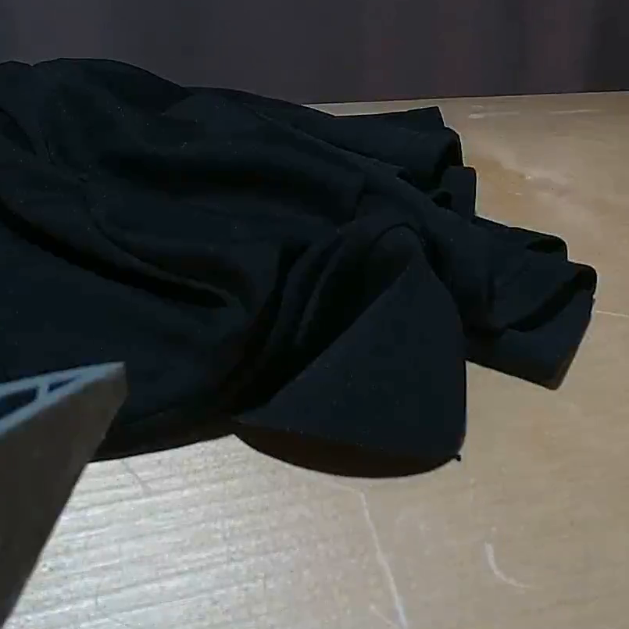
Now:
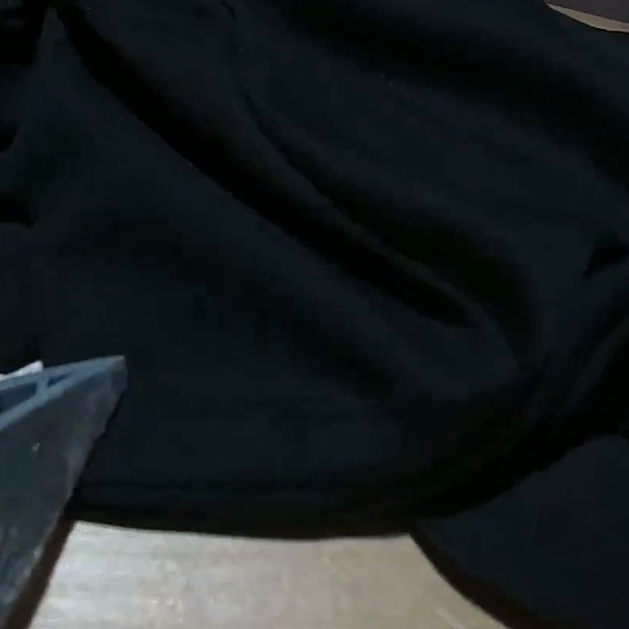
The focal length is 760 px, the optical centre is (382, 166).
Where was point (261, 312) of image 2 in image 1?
[129, 329]
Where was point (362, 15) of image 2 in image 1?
[162, 163]
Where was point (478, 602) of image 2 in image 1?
[278, 449]
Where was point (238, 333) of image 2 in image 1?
[120, 342]
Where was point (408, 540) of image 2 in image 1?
[238, 431]
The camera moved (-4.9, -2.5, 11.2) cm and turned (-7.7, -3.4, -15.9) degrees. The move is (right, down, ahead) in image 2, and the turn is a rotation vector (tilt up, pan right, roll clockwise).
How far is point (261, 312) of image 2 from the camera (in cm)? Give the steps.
In image 1: (129, 329)
Lens distortion: small
Corrected for the turn = (129, 329) rotated by (7.7, 3.4, 15.9) degrees = (161, 157)
Parallax in y = 157 - 312 = -155 px
Pixels from centre = 157 - 166 = -9 px
Depth = (focal length × move down - pixels from centre × move ahead) / parallax = (760 × (-2.5) - (-9) × 11.2) / (-155) = (-1900 - (-100.8)) / (-155) = -1799.2 / (-155) = 11.6 cm
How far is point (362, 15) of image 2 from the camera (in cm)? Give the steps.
In image 1: (162, 163)
Lens distortion: small
Corrected for the turn = (162, 163) rotated by (7.7, 3.4, 15.9) degrees = (230, 8)
Parallax in x = 230 - 362 = -132 px
Pixels from centre = 230 - 382 = -152 px
Depth = (focal length × move right - pixels from centre × move ahead) / parallax = (760 × (-4.9) - (-152) × 11.2) / (-132) = (-3724 - (-1702.4)) / (-132) = -2021.6 / (-132) = 15.3 cm
